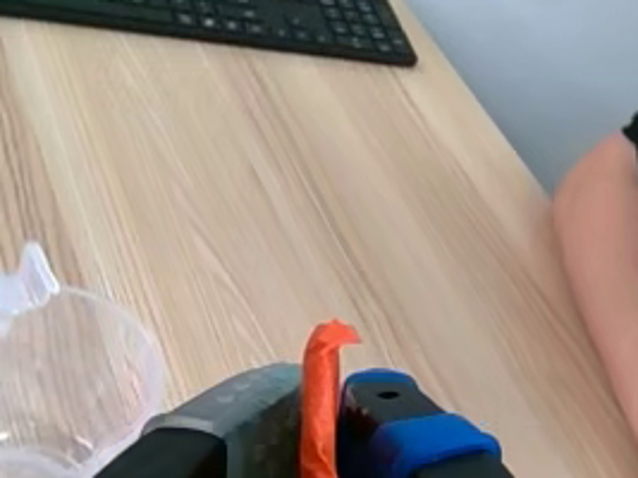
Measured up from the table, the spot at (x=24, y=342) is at 5.8cm.
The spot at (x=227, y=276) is 0.0cm above the table.
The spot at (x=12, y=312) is 7.4cm above the table.
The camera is 38.6cm above the table.
